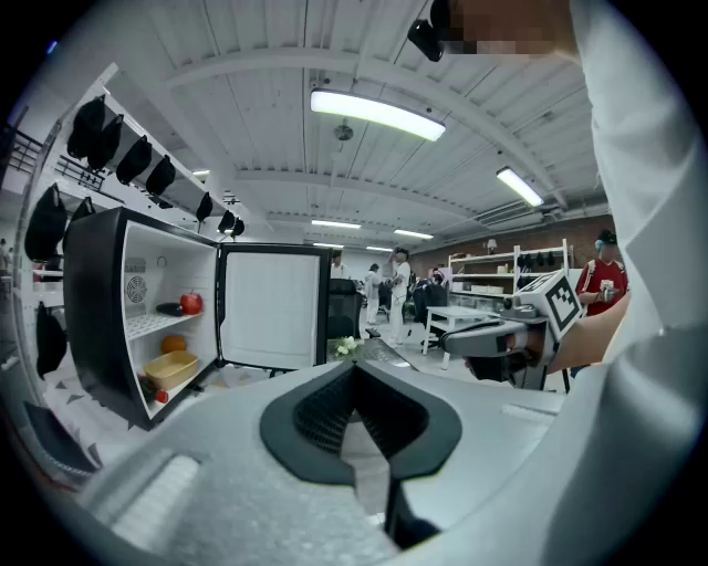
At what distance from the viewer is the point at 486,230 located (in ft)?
12.36

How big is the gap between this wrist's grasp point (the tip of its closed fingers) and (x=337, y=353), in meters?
1.04

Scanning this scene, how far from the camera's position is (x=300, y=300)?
547 mm

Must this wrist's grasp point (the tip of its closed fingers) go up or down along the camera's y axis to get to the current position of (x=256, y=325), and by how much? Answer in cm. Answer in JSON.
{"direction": "down", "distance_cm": 10.4}

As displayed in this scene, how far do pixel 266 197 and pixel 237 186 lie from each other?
863mm

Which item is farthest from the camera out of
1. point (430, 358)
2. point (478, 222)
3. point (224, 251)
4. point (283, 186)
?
point (478, 222)

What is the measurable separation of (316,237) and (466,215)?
154.50 inches

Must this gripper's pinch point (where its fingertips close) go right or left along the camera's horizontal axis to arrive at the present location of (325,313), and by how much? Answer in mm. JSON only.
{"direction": "left", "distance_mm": 102}

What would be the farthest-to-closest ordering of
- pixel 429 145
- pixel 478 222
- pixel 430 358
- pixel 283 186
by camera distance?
pixel 478 222 > pixel 283 186 > pixel 430 358 > pixel 429 145

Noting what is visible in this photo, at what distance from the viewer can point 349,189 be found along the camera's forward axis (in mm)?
2826

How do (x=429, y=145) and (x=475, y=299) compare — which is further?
(x=475, y=299)

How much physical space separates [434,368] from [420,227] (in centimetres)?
380.5

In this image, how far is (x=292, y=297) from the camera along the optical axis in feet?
1.79

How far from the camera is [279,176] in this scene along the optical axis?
8.266 ft

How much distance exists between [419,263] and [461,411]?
5.29 meters

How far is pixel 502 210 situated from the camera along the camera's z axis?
276.7 cm

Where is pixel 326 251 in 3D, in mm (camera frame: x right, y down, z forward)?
(-90, -100, 556)

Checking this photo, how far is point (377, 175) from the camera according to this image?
2.60 meters

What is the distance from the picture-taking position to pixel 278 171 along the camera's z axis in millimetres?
2502

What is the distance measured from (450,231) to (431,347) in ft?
11.29

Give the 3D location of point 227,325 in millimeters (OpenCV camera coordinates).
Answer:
(-455, 162, 508)

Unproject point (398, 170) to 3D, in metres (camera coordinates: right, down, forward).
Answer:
(0.743, -1.816, 2.404)

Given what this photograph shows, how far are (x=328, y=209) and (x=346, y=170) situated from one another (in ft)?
5.25

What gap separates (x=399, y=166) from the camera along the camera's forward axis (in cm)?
228.7

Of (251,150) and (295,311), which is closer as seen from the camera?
(295,311)

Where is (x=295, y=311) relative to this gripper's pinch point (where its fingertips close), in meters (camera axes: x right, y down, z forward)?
(-0.204, 0.050, 0.436)

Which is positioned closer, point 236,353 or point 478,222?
point 236,353
